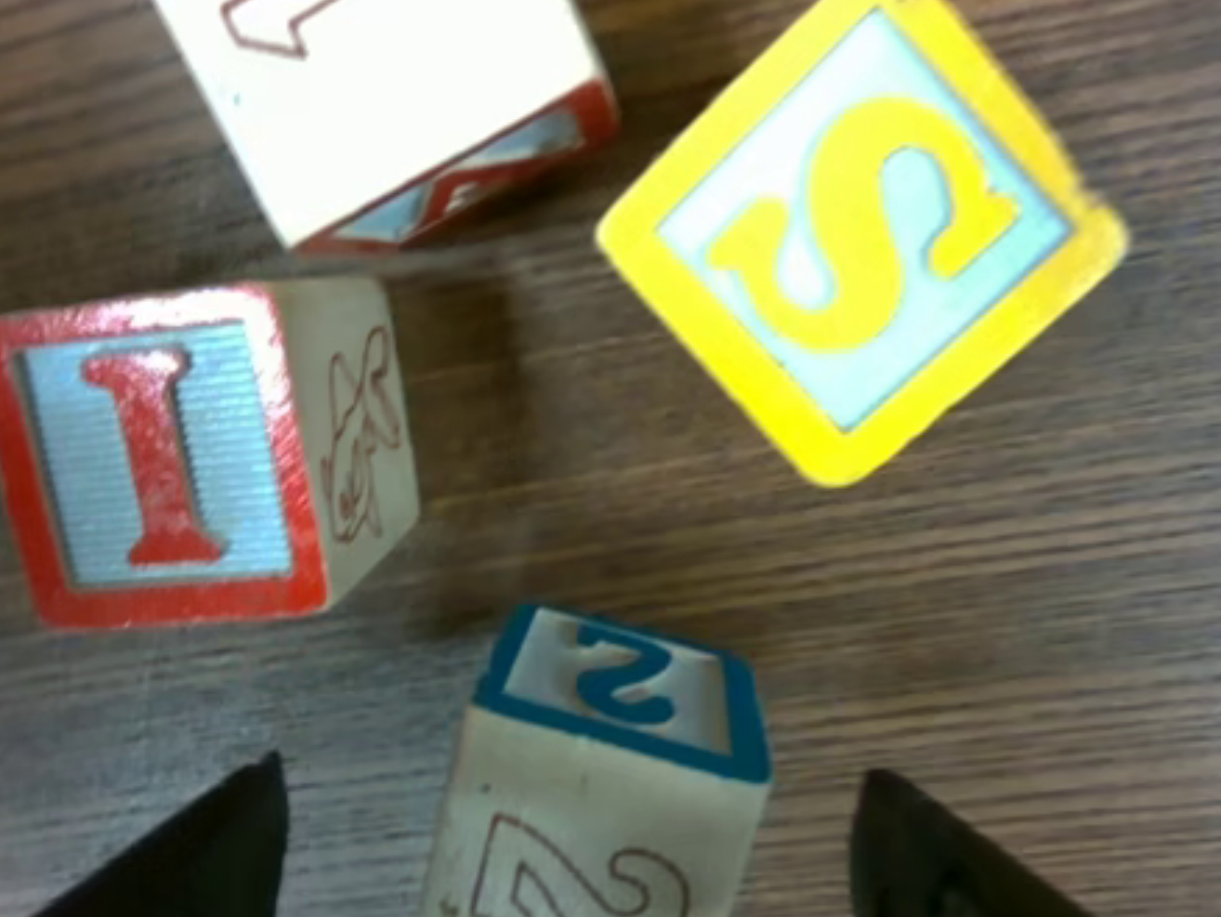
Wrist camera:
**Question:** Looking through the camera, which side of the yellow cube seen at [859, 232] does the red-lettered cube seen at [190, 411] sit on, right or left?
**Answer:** Left.

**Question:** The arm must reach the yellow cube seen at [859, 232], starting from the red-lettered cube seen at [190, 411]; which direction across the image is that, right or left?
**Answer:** Right.

